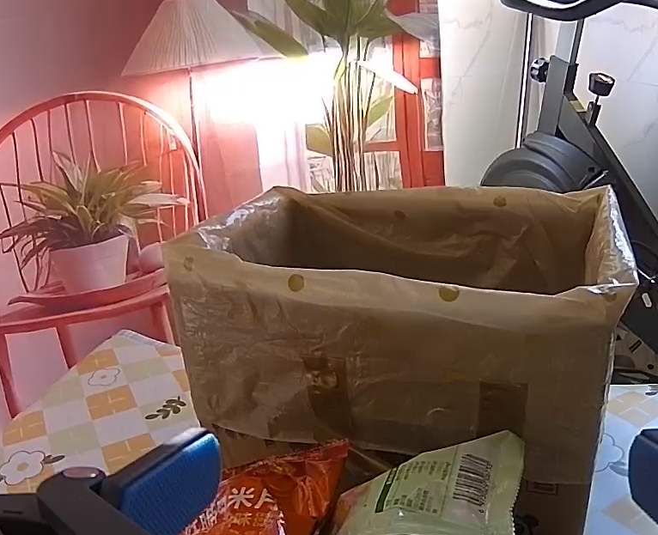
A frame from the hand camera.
Input: What is the distance between the green bag near (425, 528) and the orange bag near (253, 519), measured point to point?
Output: About 99 millimetres
Input: What is the distance between the spot at pixel (111, 139) and the box near (399, 313), measured point to point?
Output: About 793 millimetres
Input: What is the distance between the spot at pixel (598, 107) and the spot at pixel (415, 479), measured point to point?
Output: About 1105 millimetres
